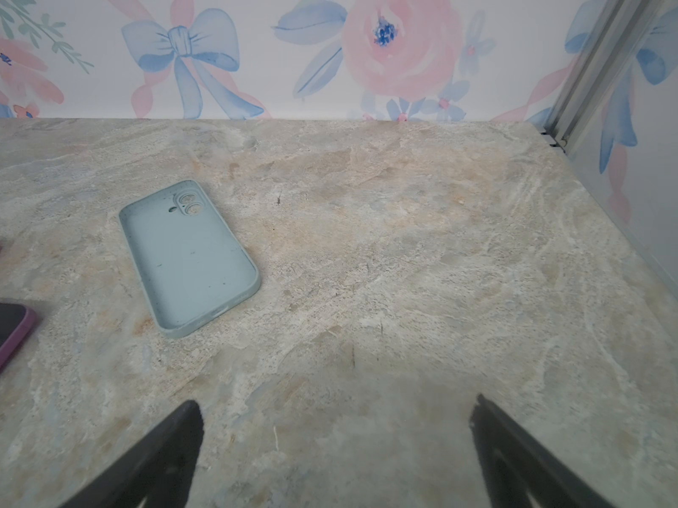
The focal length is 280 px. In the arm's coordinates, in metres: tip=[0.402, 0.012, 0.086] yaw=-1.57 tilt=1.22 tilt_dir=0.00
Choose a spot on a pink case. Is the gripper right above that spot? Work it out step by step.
Pink case: at (1, 357)
Going straight down, the gripper lands at: (335, 462)
Offset right in the image ~ -0.209 m
Offset up in the image ~ 0.053 m
Image right, in the arm's axes = (cos(yaw), sin(yaw)) = (cos(-1.57), sin(-1.57)) = (0.001, -1.000)
Image up, in the arm's axes = (-sin(yaw), cos(yaw)) = (1.000, 0.001)
Move = offset right * image right + offset up * image up = -0.209 * (0.001, -1.000) + 0.053 * (1.000, 0.001) = (0.053, 0.209) m
Target = tip + move = (0.402, 0.012) + (0.053, 0.209) = (0.455, 0.221) m
Length of the move = sqrt(0.053**2 + 0.209**2) = 0.216 m
Lined up (within 0.02 m)? 0.216 >= 0.02, so no
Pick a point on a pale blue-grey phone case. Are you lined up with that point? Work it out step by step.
Pale blue-grey phone case: at (196, 269)
Going straight down, the gripper lands at: (335, 462)
Offset right in the image ~ -0.110 m
Offset up in the image ~ 0.121 m
Image right, in the arm's axes = (cos(yaw), sin(yaw)) = (cos(-1.57), sin(-1.57)) = (0.001, -1.000)
Image up, in the arm's axes = (-sin(yaw), cos(yaw)) = (1.000, 0.001)
Move = offset right * image right + offset up * image up = -0.110 * (0.001, -1.000) + 0.121 * (1.000, 0.001) = (0.121, 0.110) m
Target = tip + move = (0.402, 0.012) + (0.121, 0.110) = (0.523, 0.122) m
Length of the move = sqrt(0.121**2 + 0.110**2) = 0.164 m
Lined up (within 0.02 m)? 0.164 >= 0.02, so no
